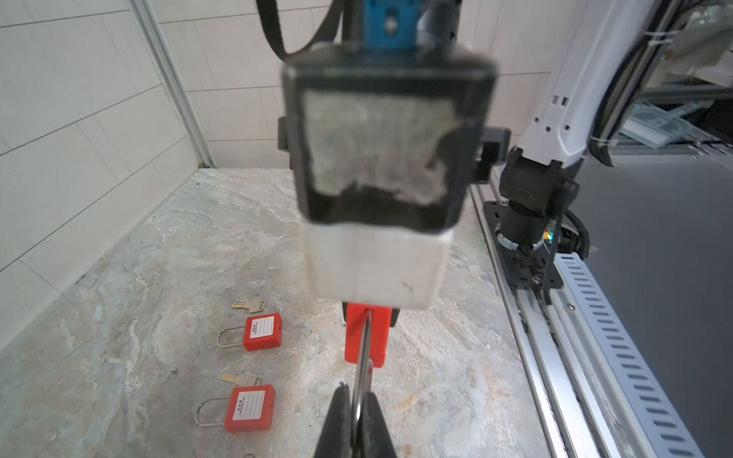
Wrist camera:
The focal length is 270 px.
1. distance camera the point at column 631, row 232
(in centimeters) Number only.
48.9
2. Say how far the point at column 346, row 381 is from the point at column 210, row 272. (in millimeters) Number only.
304
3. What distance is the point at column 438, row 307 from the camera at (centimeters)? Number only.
39.2
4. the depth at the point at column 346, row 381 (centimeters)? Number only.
31.6
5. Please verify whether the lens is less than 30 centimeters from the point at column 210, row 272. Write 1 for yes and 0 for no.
0
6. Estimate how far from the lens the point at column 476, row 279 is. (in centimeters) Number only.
42.9
